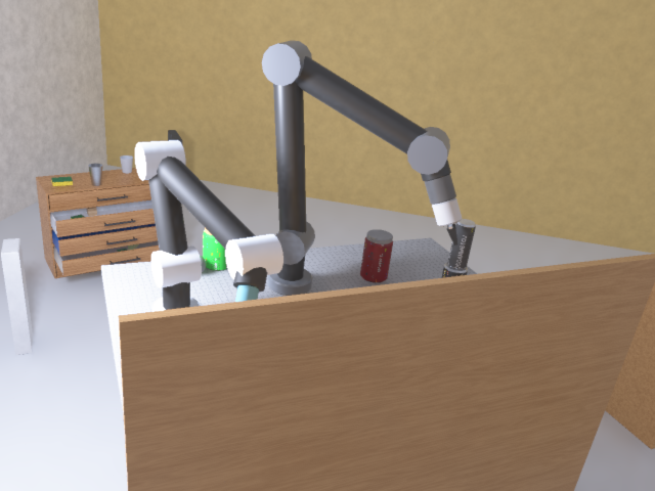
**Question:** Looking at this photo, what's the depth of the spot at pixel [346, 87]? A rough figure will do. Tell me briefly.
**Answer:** 144 centimetres or so.

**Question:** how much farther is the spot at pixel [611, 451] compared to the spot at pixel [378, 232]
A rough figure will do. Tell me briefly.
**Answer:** Something like 66 centimetres.

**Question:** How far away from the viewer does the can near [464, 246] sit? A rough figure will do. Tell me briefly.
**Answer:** About 161 centimetres.

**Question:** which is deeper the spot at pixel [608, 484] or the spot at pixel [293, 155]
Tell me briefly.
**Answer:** That's the spot at pixel [608, 484].

